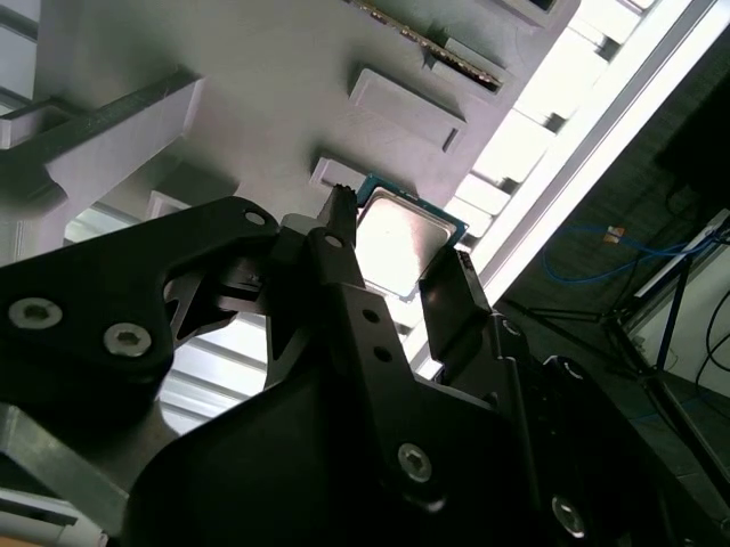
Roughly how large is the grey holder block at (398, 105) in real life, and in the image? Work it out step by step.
Real size ≈ 5.8 cm
Edge pixels: (356, 83), (459, 138)
Apparent size = √((459 − 356)² + (138 − 83)²) = 117 px
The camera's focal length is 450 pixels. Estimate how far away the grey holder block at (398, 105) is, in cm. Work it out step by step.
Distance = focal length × real size ÷ apparent size = 450 × 5.8 ÷ 117 = 22.3 cm
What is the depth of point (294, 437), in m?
0.067
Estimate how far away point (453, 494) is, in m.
0.065
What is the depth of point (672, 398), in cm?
99.9
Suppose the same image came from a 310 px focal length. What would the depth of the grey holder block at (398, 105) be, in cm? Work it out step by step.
Distance = focal length × real size ÷ apparent size = 310 × 5.8 ÷ 117 = 15.4 cm
